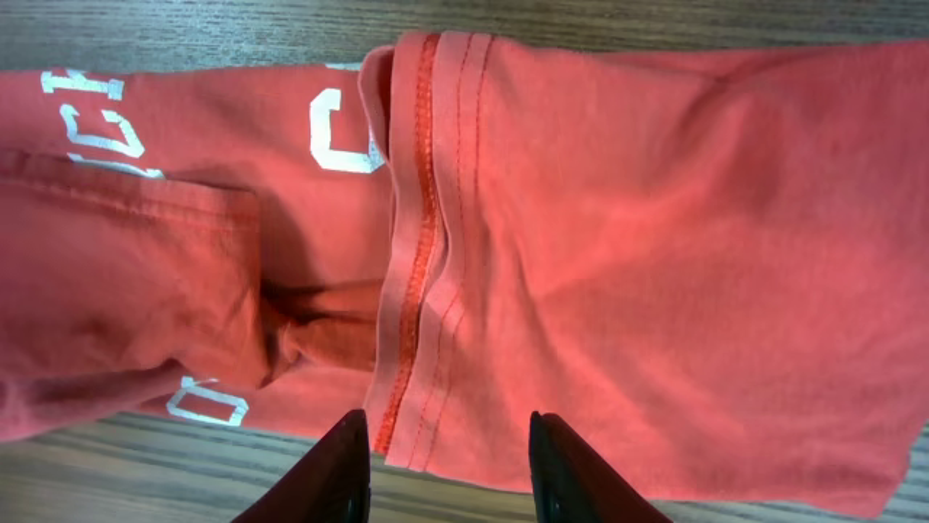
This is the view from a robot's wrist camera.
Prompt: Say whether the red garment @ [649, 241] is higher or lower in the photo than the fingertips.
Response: higher

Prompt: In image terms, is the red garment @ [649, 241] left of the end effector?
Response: nope

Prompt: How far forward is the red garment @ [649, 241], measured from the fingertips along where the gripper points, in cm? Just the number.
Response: 7.4

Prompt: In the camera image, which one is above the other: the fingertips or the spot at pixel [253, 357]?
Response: the spot at pixel [253, 357]

